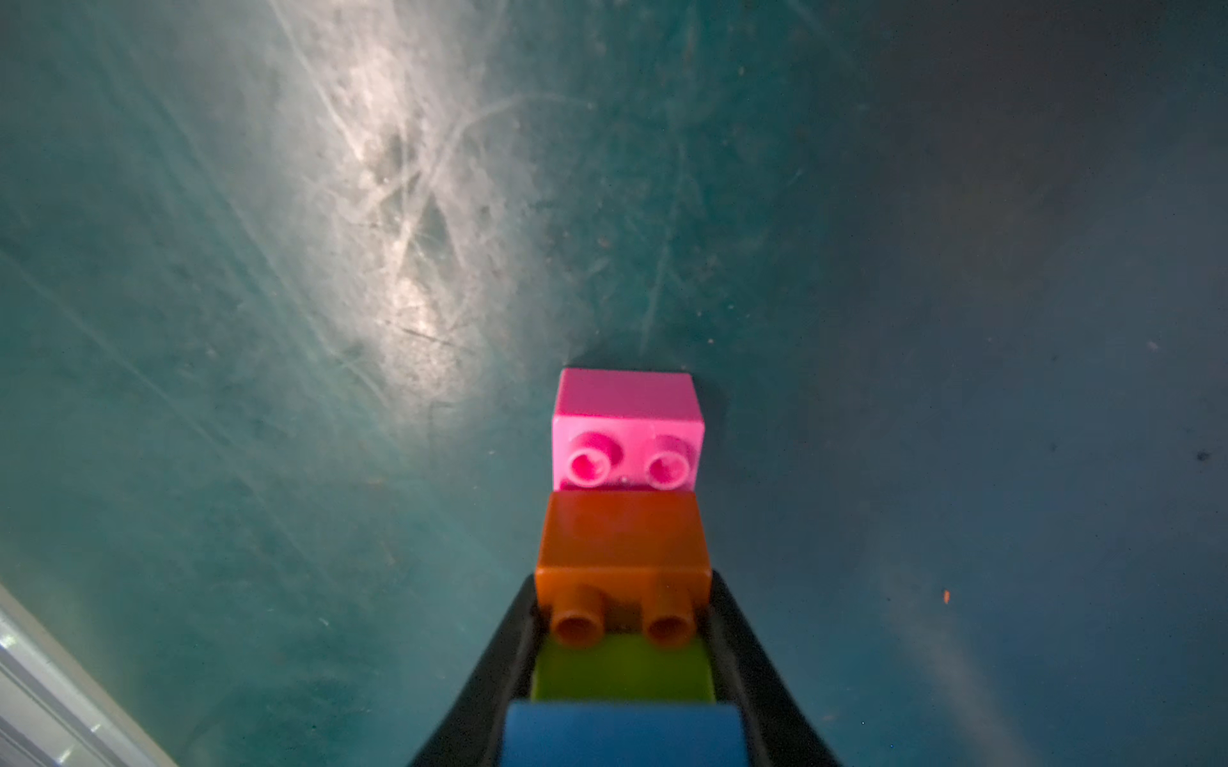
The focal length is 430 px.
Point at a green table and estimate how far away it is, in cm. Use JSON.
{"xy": [267, 332], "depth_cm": 10.0}
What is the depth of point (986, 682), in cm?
16.4
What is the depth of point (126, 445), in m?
0.114
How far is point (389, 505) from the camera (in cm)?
12.3
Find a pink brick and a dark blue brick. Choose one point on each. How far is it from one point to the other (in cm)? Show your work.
Pink brick: at (629, 425), depth ≈ 8.8 cm
Dark blue brick: at (621, 734), depth ≈ 5.7 cm
Difference across the image ≈ 3.5 cm
Depth difference = 8.8 - 5.7 = 3.1 cm
Distance = √(difference across the image² + depth difference²) = √(3.5² + 3.1²) = 4.7 cm
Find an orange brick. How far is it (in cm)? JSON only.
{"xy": [621, 544], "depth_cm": 8.1}
